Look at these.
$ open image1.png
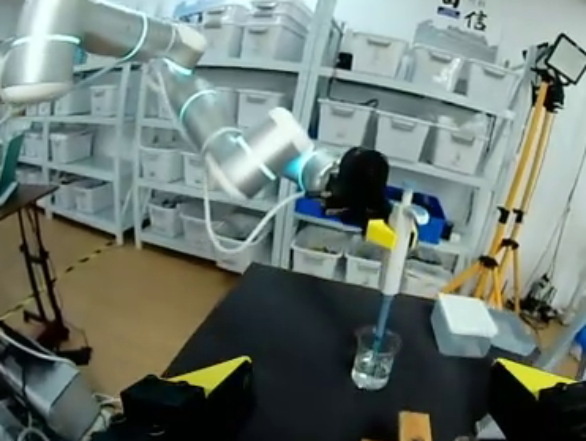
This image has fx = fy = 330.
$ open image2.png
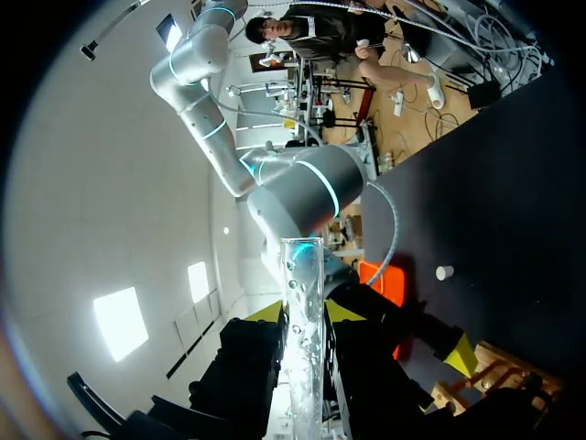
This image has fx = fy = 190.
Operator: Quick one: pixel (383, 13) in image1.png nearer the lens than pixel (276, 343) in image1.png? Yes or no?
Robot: No
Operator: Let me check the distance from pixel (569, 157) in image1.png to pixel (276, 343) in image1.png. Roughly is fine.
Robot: Roughly 251 cm
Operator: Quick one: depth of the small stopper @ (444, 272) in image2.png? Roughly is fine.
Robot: Roughly 23 cm
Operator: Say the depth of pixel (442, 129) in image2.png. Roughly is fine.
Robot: Roughly 89 cm
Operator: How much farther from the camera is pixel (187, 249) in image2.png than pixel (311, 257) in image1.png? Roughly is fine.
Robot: 63 cm
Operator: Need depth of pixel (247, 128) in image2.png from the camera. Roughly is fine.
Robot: Roughly 525 cm
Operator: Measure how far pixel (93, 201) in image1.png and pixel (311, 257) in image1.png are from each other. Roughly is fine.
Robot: Roughly 203 cm
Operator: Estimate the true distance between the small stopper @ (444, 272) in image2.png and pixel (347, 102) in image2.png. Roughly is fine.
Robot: Roughly 317 cm
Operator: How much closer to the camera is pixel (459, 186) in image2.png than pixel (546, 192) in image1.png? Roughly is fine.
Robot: 173 cm
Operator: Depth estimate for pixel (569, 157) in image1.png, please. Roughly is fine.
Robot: Roughly 182 cm
